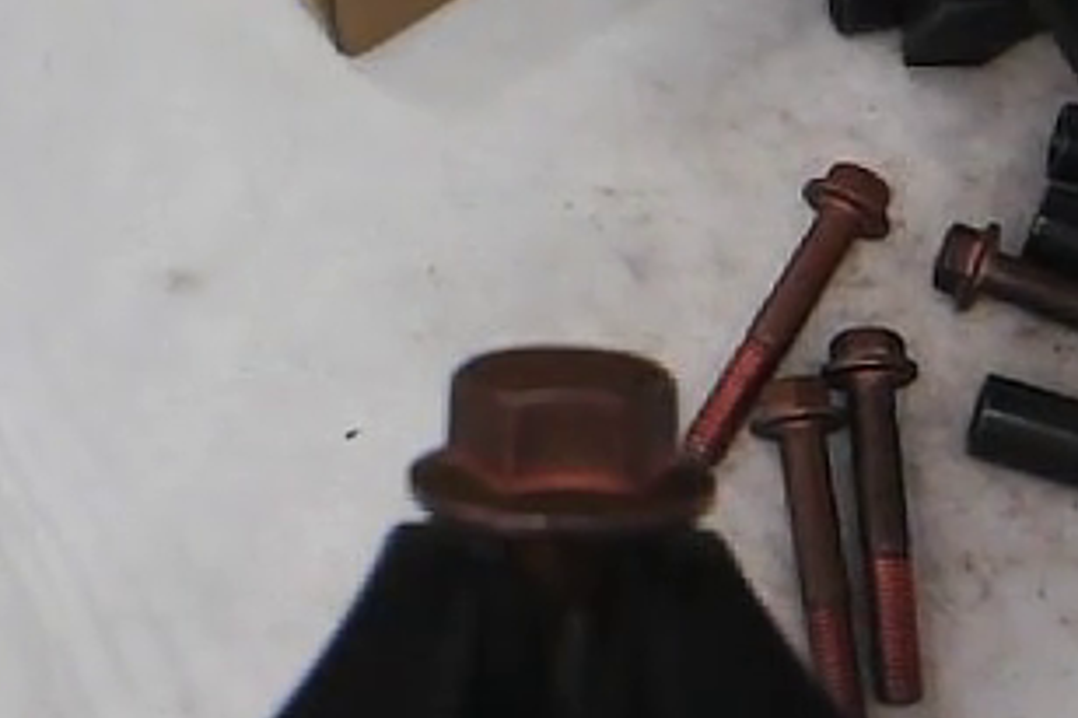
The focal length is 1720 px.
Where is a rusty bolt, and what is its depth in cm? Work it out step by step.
Location: (873, 366)
Edge pixels: (868, 327), (877, 695)
Size in pixels = √((877 − 868)² + (695 − 327)²) = 368 px
Actual size ≈ 7.2 cm
Distance = focal length × actual size / size in pixels = 1720 × 7.2 / 368 = 33.7 cm
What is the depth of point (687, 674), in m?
0.10
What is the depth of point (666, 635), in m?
0.10
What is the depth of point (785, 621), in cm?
34.4
